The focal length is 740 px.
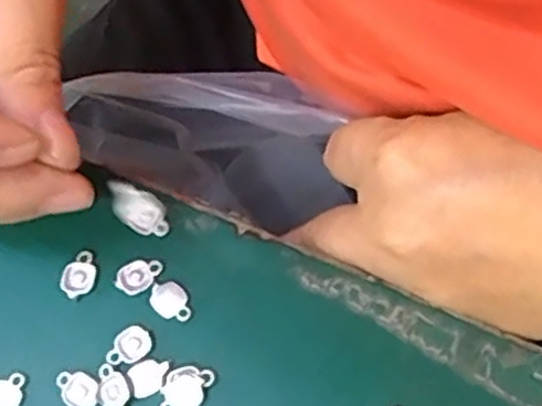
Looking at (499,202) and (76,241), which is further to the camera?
(76,241)

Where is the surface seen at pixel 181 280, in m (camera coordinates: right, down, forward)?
(-0.027, 0.024, 0.232)

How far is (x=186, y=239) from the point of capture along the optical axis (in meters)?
0.237

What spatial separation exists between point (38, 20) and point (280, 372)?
118mm

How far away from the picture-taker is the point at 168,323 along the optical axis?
22.7 cm

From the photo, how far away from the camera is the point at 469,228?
0.199 m

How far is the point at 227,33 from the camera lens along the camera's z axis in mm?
365

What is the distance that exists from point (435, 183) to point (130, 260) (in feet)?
0.317

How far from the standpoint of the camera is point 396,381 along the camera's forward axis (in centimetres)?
21.4

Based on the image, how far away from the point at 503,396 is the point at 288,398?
2.45 inches

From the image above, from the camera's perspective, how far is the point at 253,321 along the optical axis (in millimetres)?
226

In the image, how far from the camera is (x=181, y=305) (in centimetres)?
22.9

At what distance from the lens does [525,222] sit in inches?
7.63

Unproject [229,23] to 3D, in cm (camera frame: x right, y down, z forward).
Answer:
(-2.0, -8.9, 36.6)

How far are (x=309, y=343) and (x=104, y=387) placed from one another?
5.9cm

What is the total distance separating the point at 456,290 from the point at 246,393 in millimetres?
67

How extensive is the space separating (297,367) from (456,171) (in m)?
0.074

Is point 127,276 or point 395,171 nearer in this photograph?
point 395,171

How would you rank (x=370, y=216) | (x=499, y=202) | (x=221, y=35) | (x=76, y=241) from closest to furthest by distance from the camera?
(x=499, y=202) < (x=370, y=216) < (x=76, y=241) < (x=221, y=35)

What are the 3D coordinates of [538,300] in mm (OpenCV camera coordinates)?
(74, 27, 200)

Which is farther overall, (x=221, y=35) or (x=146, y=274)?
(x=221, y=35)

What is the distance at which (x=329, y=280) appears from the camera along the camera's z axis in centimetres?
22.8

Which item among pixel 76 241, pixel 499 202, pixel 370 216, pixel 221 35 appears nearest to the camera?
pixel 499 202
